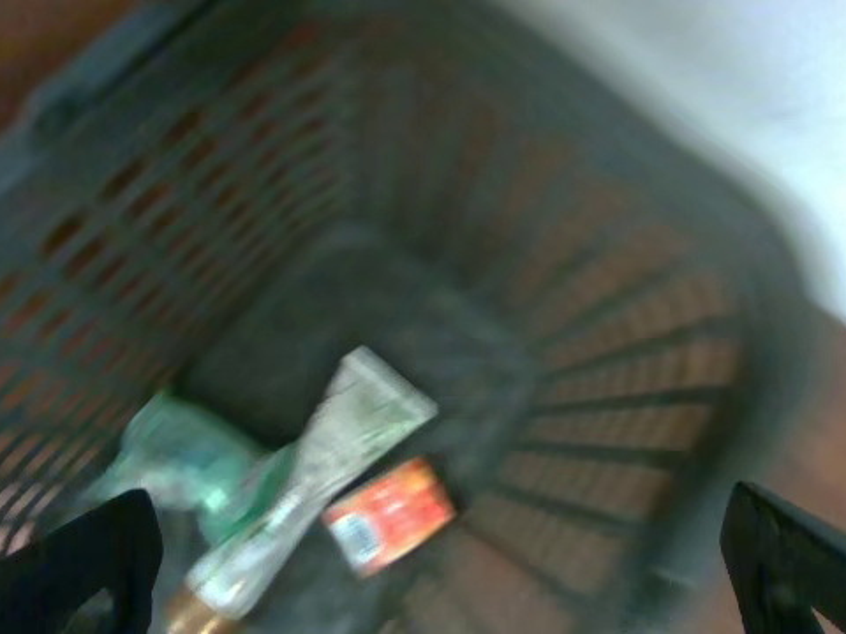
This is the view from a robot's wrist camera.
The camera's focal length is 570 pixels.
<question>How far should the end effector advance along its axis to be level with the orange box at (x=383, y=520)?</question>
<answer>230 mm</answer>
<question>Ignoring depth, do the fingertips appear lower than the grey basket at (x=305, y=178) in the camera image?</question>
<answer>yes</answer>
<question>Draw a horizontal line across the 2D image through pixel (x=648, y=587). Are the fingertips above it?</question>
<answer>yes</answer>
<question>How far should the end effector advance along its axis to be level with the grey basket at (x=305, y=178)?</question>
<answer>318 mm</answer>
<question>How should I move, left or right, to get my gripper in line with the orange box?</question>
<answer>left</answer>
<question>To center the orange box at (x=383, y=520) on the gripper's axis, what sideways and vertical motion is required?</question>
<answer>left: 44 mm / down: 234 mm</answer>
